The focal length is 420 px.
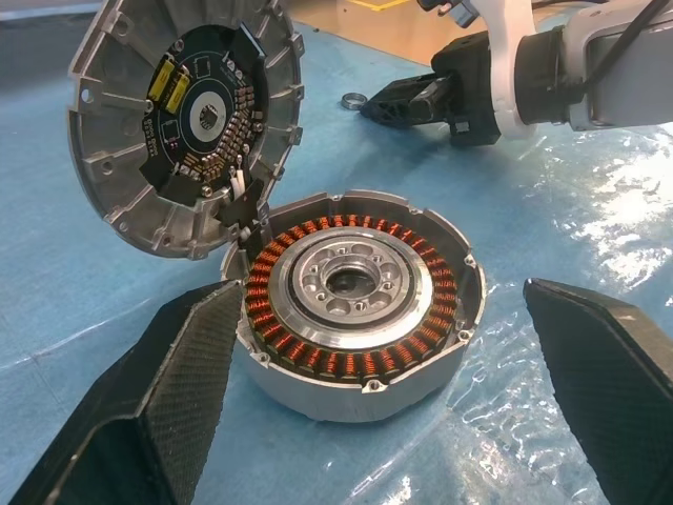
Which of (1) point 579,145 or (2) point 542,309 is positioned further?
(1) point 579,145

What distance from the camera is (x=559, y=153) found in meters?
0.267

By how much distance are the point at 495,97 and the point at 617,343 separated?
7.67 inches

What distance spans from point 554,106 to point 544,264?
0.090 metres

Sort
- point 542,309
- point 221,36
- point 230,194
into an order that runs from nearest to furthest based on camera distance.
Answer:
point 542,309
point 221,36
point 230,194

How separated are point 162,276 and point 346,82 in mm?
231

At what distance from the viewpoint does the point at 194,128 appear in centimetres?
12.7

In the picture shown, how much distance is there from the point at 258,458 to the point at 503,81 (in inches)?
8.54

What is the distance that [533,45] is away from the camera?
0.701 feet

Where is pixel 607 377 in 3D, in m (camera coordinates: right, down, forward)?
(0.046, 0.021, 0.071)

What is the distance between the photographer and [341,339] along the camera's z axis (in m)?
0.134

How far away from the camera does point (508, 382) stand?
0.150 meters

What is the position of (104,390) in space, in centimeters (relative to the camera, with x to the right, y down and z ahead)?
(-3.5, 2.0, 6.1)

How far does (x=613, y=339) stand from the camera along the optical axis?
2.71 inches

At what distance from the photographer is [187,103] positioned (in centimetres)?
12.1

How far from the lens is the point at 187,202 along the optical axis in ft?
0.438

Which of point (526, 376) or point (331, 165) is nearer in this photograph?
point (526, 376)

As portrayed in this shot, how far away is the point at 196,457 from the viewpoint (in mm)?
74

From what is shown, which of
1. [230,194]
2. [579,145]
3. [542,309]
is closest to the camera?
[542,309]

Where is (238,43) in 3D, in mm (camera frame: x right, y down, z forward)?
(-32, -67, 128)

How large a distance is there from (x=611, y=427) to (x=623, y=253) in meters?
0.160

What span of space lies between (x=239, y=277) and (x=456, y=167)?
158 mm
